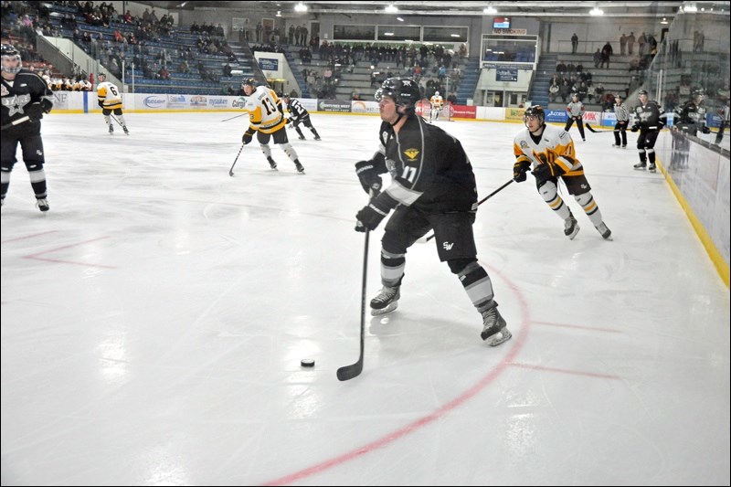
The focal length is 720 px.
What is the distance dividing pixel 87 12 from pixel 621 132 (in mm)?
12431

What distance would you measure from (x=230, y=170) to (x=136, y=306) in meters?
5.13

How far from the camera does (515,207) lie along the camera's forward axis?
21.9ft

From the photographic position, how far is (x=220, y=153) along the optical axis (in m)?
10.7

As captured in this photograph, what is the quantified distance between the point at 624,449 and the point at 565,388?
1.63ft

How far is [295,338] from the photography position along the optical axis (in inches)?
117

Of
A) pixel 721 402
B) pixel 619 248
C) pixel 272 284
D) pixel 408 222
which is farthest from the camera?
pixel 619 248

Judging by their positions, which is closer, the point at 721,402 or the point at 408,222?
the point at 721,402

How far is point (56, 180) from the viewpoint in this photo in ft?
23.3

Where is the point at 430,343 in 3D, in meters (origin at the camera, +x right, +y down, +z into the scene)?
(0.27, 0.42, 2.99)

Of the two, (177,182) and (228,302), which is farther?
(177,182)

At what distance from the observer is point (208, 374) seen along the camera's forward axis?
254 centimetres

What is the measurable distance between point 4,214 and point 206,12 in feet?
16.6

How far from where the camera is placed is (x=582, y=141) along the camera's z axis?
52.3 ft

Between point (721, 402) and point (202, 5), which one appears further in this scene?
point (202, 5)

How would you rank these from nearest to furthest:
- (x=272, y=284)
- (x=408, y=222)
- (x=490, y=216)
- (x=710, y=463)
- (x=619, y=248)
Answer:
1. (x=710, y=463)
2. (x=408, y=222)
3. (x=272, y=284)
4. (x=619, y=248)
5. (x=490, y=216)

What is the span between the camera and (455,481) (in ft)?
6.03

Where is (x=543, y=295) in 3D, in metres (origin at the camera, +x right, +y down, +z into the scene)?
(0.94, 0.28, 3.79)

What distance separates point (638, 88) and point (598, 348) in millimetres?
18248

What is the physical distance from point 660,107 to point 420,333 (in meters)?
8.72

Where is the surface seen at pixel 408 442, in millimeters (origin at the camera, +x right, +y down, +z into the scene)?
(125, 571, 2053)

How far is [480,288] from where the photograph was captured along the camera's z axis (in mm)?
2967

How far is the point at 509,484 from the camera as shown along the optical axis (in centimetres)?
183
